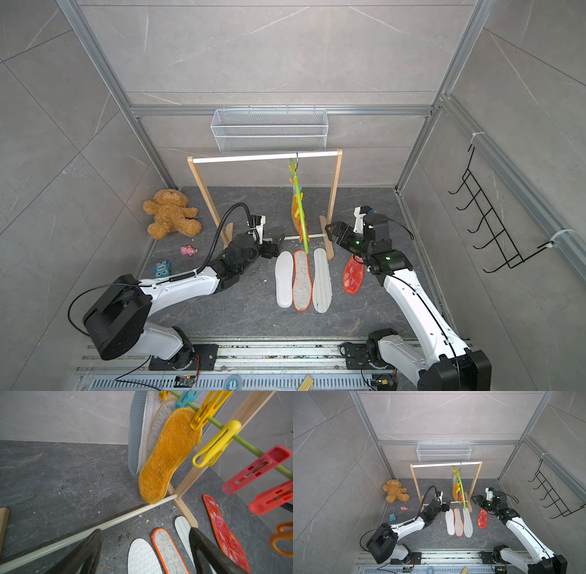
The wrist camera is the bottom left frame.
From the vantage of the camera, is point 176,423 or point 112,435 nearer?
point 176,423

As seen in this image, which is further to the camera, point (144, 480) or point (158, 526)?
point (158, 526)

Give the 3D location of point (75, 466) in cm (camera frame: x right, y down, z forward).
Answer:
(-23.2, -3.8, 33.6)

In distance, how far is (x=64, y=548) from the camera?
20.7cm

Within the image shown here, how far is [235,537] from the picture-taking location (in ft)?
1.071

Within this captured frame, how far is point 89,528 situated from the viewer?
24.0 centimetres

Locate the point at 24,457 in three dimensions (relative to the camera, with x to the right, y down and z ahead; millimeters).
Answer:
(-359, -58, 303)

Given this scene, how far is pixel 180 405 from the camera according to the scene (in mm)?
148

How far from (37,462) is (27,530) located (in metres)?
0.193

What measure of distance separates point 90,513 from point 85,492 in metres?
0.064

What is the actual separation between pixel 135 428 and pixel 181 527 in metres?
0.290

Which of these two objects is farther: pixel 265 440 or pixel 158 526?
pixel 265 440

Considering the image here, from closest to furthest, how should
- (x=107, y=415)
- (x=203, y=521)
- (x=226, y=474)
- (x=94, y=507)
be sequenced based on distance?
1. (x=94, y=507)
2. (x=203, y=521)
3. (x=107, y=415)
4. (x=226, y=474)

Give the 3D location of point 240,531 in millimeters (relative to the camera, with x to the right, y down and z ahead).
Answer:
(339, 180, 367)

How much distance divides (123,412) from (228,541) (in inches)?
22.35

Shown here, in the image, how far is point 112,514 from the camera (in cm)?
27.6

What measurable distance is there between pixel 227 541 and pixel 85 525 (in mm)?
410

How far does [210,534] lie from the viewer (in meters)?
0.324

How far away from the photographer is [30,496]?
0.809 feet

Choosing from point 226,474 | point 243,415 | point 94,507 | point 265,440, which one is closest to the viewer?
point 243,415

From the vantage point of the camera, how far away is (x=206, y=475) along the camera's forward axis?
535mm

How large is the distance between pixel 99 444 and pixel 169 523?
39.5 centimetres

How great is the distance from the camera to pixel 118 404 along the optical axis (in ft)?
1.287
